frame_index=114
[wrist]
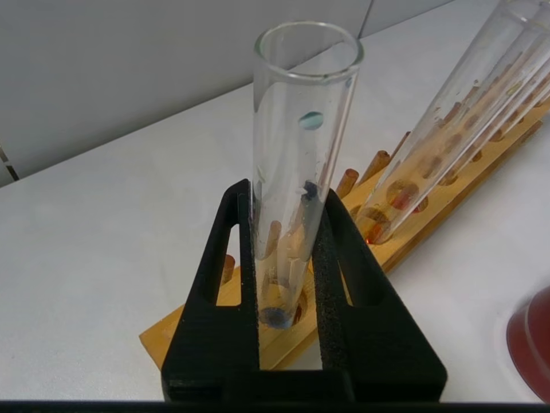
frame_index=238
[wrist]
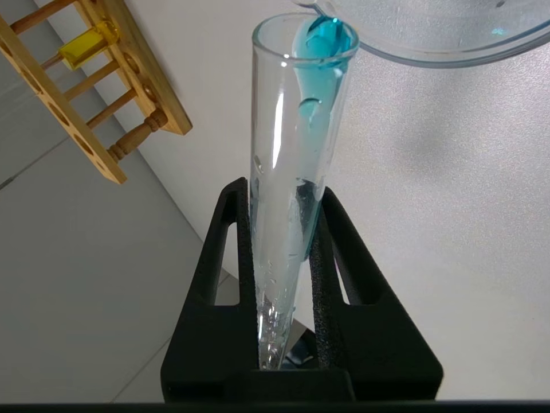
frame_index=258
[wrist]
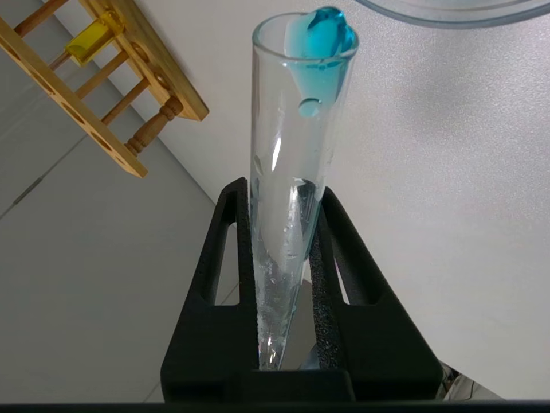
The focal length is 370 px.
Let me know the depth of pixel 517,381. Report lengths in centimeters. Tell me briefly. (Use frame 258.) 35.7 cm.
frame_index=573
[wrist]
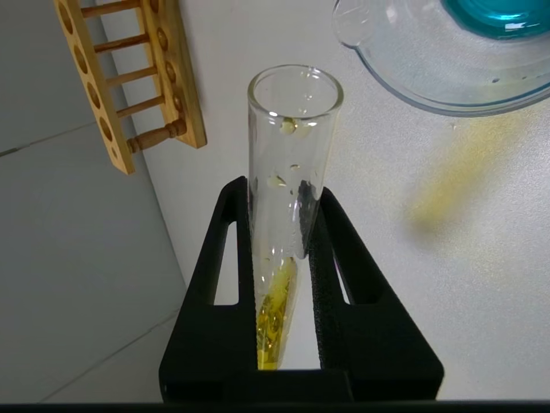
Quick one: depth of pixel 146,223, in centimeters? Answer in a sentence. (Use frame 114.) The depth is 25.8 cm.
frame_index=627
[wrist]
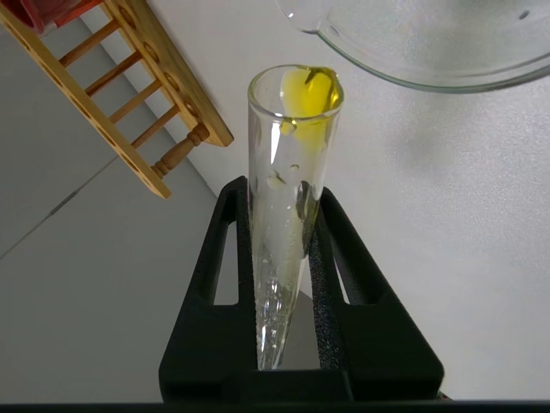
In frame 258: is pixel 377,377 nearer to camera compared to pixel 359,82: Yes.
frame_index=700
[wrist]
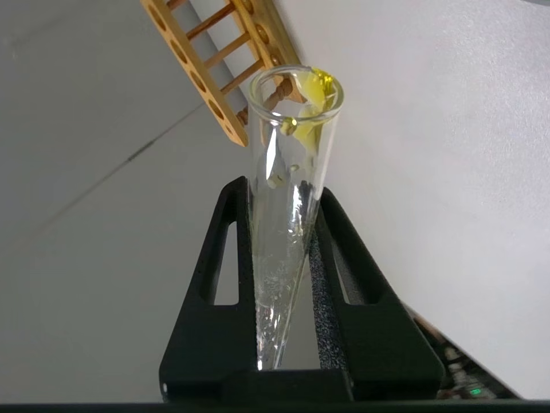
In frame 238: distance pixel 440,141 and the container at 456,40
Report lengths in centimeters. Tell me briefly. Approximately 4.8 cm.
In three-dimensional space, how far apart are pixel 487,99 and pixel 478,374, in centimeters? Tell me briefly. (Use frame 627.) Somewhere around 29.4 cm.
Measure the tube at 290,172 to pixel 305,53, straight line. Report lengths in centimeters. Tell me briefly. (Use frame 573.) About 14.4 cm.
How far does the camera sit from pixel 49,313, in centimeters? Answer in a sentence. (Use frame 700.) The depth is 55.6 cm.
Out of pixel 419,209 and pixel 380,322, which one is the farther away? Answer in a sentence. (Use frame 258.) It would be pixel 419,209.
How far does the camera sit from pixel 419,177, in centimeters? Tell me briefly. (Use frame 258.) Depth: 21.2 cm.
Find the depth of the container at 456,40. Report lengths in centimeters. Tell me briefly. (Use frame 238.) 13.3 cm or so.
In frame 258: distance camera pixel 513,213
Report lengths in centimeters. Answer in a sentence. Its depth is about 18.6 cm.
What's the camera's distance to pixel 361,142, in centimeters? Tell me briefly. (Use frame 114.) 34.6 cm, roughly.
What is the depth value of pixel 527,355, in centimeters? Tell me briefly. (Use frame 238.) Somewhere near 24.0 cm.
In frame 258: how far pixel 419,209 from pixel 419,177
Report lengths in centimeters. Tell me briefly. Just about 3.3 cm.
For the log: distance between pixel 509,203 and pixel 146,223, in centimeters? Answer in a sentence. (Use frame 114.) It's about 30.0 cm.
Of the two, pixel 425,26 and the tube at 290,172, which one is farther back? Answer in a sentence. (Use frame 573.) Pixel 425,26 is further away.
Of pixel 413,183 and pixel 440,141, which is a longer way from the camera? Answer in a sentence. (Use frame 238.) Pixel 413,183 lies farther out.
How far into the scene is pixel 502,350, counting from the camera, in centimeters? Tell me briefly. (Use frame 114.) 24.7 cm.
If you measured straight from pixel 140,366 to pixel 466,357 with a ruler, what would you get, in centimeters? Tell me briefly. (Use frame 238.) About 58.7 cm apart.
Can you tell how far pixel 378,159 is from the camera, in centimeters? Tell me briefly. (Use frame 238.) Somewhere near 20.5 cm.
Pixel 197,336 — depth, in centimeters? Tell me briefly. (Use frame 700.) Estimated at 7.4 cm.
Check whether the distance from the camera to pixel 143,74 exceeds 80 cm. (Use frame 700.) No.
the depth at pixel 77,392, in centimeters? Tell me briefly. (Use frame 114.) Depth: 19.0 cm.
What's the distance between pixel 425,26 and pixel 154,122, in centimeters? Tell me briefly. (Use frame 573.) Close to 37.8 cm.
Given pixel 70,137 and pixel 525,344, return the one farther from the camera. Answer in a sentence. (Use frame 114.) That's pixel 70,137.
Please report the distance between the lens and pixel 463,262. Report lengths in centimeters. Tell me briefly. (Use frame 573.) About 19.8 cm from the camera.
